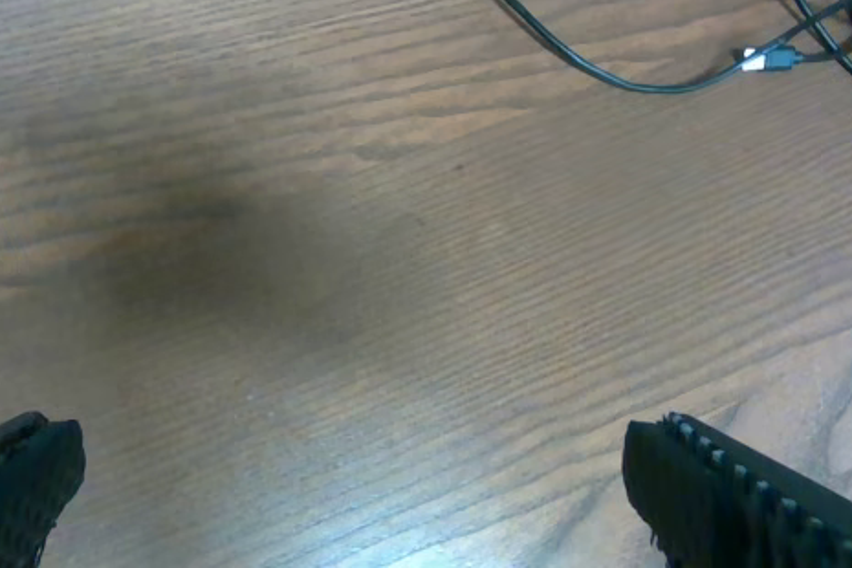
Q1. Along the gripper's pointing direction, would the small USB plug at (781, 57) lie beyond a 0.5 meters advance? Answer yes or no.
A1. no

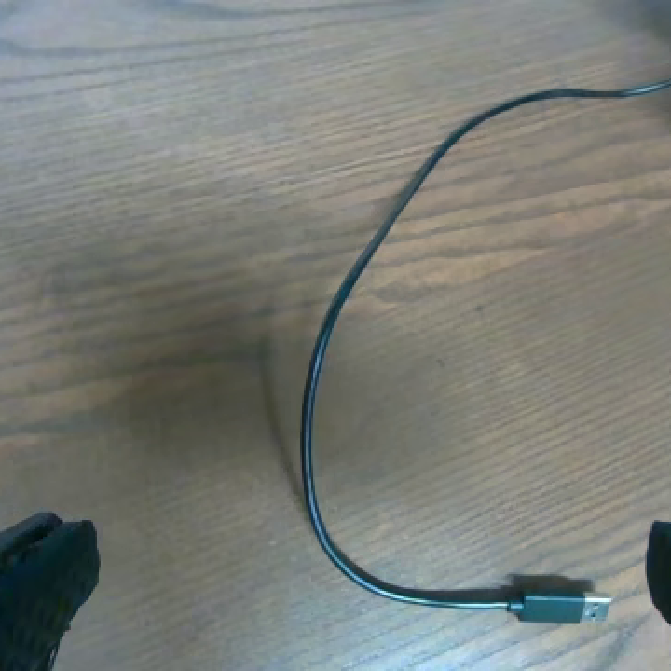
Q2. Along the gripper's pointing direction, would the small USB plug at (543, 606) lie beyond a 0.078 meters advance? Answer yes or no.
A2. yes

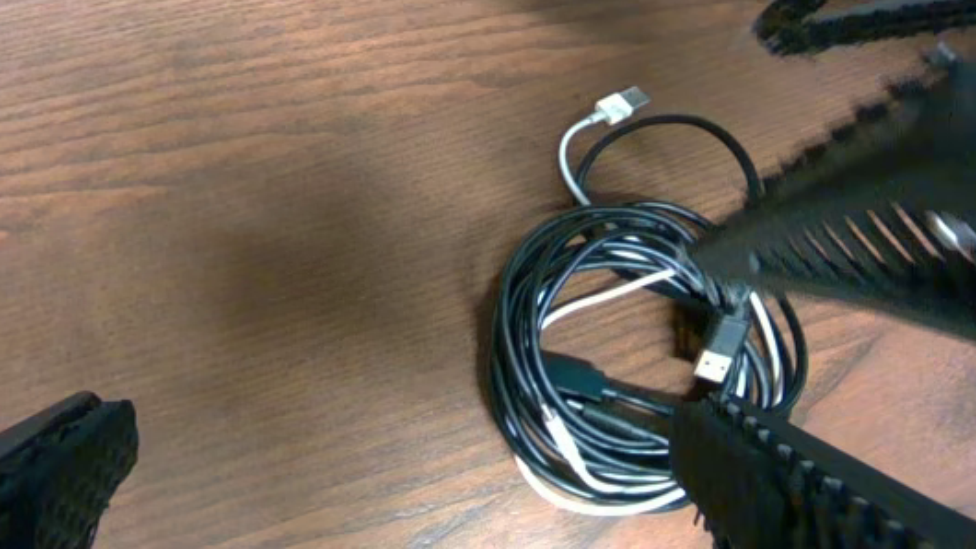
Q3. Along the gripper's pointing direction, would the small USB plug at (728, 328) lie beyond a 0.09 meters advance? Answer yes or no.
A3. yes

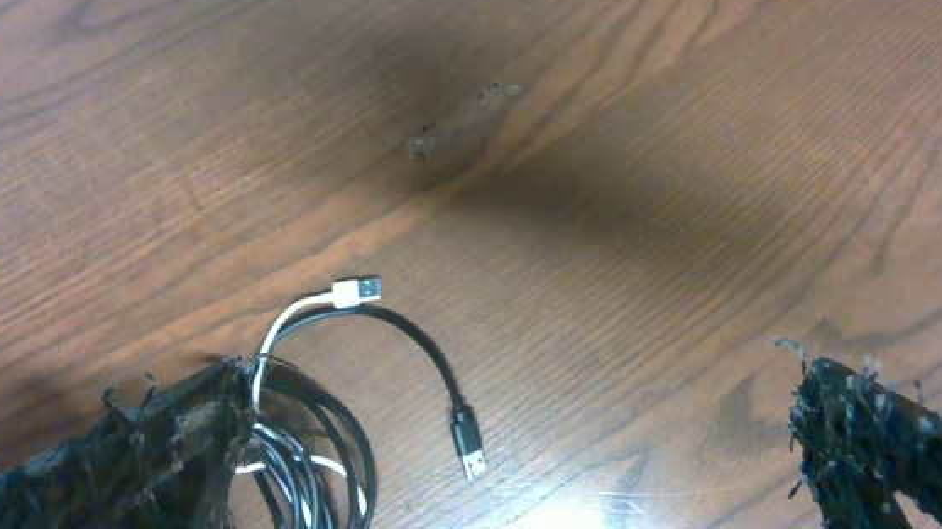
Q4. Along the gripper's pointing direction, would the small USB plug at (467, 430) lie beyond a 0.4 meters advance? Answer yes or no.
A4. no

